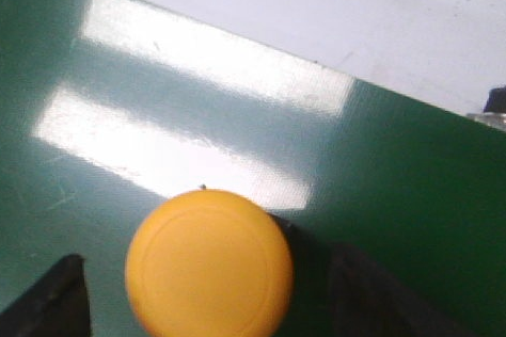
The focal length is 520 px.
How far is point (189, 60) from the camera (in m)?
0.205
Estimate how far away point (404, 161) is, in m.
0.186
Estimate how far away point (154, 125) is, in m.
0.203
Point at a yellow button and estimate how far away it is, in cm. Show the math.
Pixel: (209, 273)
Edge pixels: (126, 276), (291, 276)
Span in pixels = 291 - 126 = 165 px
Actual span: about 4.1 cm
Depth = focal length * actual span / span in pixels = 520 * 4.1 / 165 = 12.9 cm
